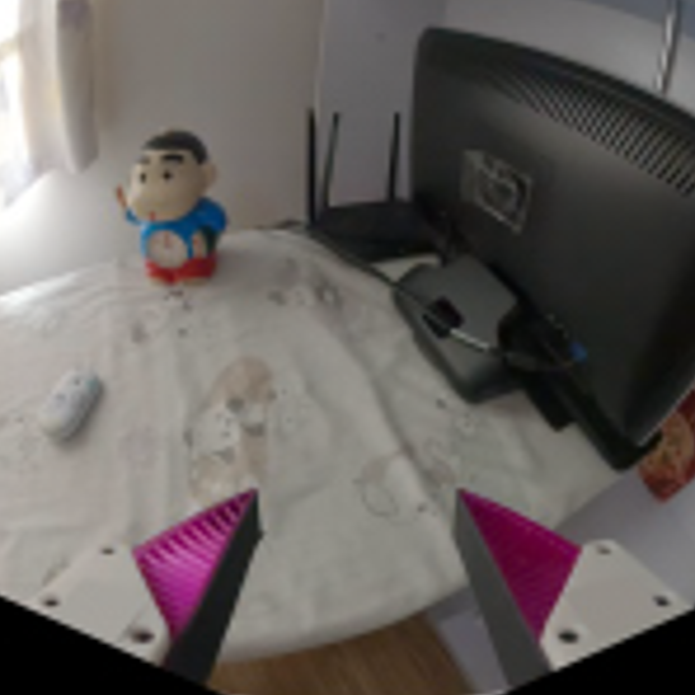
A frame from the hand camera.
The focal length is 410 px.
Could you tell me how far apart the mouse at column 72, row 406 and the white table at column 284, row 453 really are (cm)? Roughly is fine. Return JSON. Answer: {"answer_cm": 25}
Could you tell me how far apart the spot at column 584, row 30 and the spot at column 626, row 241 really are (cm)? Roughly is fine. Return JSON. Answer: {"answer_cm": 47}
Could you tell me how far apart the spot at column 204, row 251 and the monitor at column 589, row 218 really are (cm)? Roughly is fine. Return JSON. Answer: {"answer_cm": 49}
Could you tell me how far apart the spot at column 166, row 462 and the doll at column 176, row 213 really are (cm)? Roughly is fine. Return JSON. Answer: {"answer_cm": 31}
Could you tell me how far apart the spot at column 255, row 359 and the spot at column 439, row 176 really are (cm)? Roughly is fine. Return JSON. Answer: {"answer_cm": 34}
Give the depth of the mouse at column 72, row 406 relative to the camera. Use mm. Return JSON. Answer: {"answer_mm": 386}
